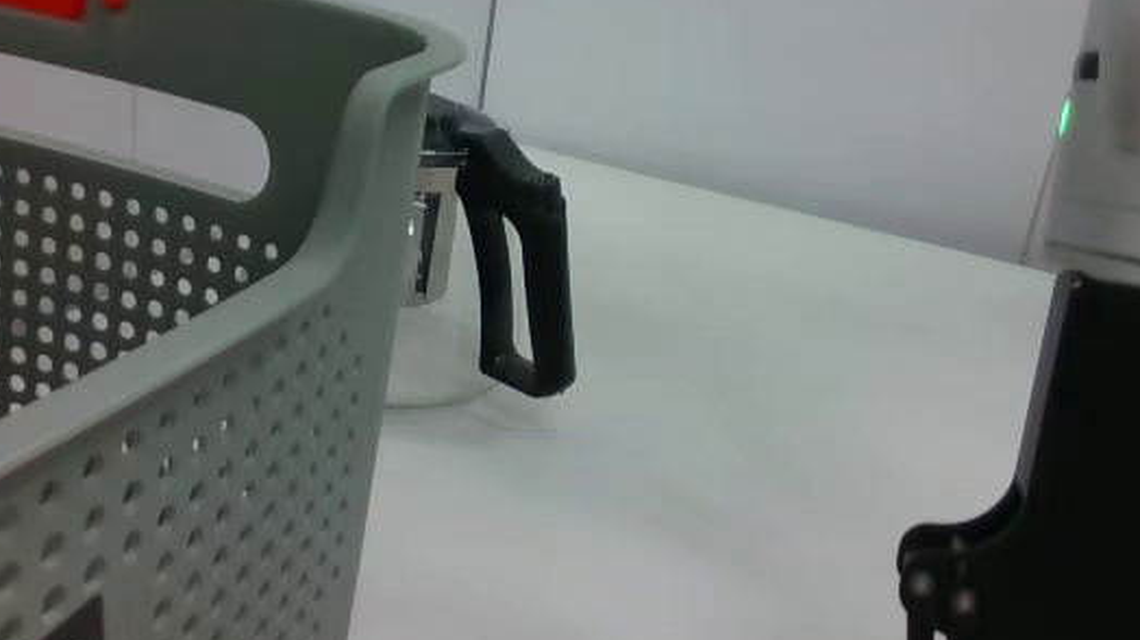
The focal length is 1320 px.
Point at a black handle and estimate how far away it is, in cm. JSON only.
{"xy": [501, 186], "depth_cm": 51.7}
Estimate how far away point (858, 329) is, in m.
0.711
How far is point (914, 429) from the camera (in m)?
0.609
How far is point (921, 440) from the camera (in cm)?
59.8
